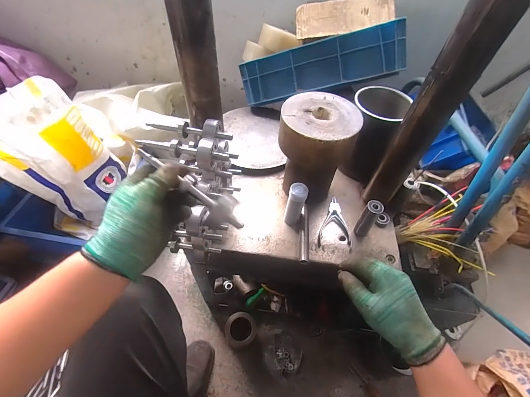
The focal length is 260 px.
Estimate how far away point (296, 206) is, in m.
0.539
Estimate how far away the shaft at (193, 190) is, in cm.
33.7
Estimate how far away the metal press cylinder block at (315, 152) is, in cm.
55.5
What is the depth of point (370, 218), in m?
0.537
